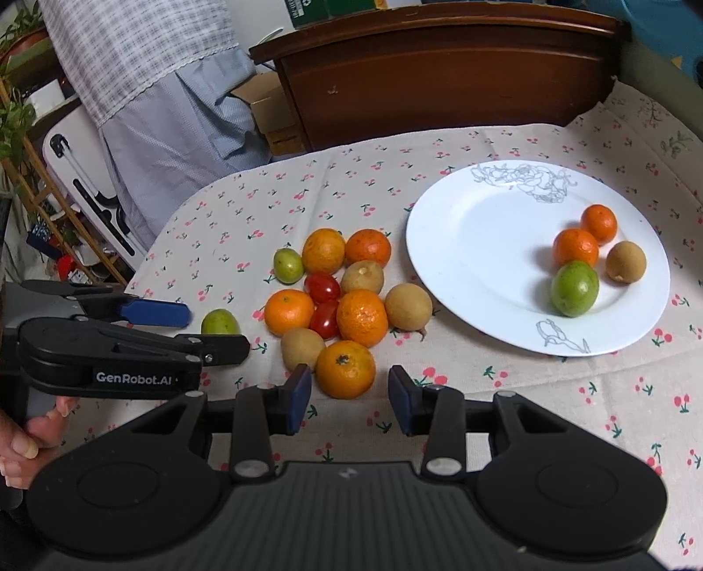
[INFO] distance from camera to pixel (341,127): 0.425 metres
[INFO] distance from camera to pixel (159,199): 0.604 metres
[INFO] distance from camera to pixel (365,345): 0.182 metres
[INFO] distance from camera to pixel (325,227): 0.286 metres
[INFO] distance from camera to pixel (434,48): 0.300 metres
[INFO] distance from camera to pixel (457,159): 0.312 metres
